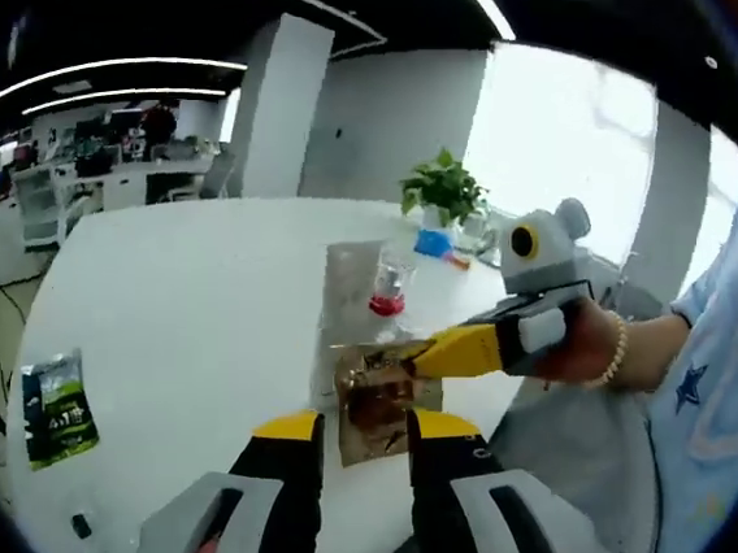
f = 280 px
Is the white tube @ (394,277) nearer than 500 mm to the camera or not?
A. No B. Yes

B. Yes

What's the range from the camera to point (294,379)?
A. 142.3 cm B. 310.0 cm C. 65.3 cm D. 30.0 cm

D. 30.0 cm

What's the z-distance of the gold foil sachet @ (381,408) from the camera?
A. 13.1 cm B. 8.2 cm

A. 13.1 cm

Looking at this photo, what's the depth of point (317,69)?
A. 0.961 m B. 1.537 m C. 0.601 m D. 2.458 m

D. 2.458 m

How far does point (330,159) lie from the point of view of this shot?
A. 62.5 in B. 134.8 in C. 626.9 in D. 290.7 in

B. 134.8 in

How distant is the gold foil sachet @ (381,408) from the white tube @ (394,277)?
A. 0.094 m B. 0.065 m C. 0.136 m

C. 0.136 m

